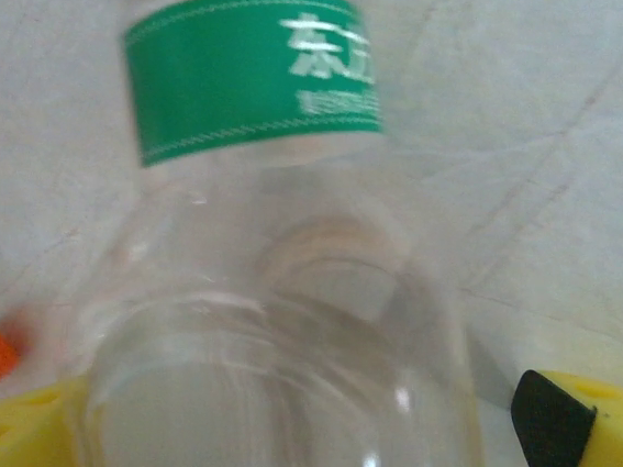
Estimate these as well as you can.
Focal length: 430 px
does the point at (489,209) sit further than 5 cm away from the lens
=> yep
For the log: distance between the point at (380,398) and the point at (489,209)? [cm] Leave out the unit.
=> 5.0
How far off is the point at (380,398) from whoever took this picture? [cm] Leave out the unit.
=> 10.1
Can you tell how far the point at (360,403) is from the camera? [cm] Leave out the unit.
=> 10.2
